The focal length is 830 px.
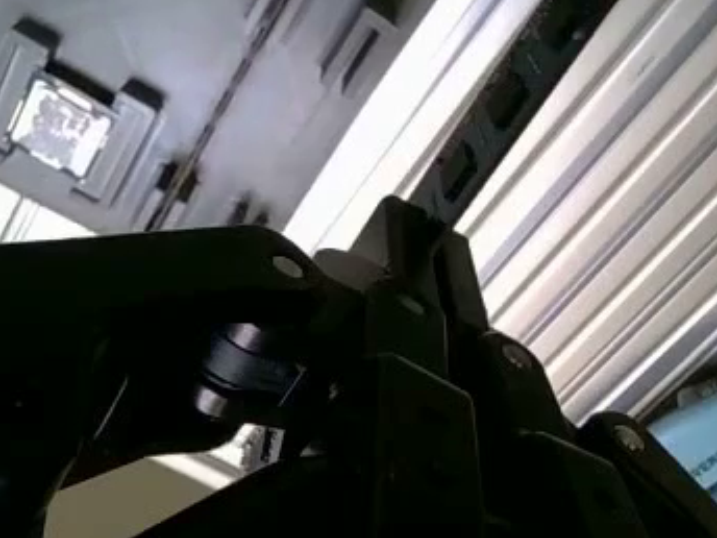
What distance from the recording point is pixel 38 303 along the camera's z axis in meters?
0.083

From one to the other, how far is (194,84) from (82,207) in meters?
0.079

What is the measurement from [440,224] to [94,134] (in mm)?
235

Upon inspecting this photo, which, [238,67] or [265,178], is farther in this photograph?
[265,178]

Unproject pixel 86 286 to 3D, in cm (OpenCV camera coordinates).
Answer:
(-2.9, 0.2, 8.9)

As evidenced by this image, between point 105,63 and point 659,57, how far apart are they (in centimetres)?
22.9

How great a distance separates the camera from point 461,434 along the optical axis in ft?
0.295

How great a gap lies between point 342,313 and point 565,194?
278 mm

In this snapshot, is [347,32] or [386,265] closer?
[386,265]

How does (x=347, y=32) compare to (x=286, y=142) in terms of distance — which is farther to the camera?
(x=286, y=142)

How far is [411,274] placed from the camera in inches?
5.24

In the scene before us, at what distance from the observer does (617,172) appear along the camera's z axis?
367mm

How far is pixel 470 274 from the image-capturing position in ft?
0.471

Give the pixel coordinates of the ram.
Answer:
[524,80]

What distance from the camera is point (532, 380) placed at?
0.391 feet

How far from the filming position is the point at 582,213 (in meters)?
0.377

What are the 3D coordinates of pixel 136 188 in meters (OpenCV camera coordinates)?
(-0.098, -0.035, 0.367)

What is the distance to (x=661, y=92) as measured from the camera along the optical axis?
34.9cm
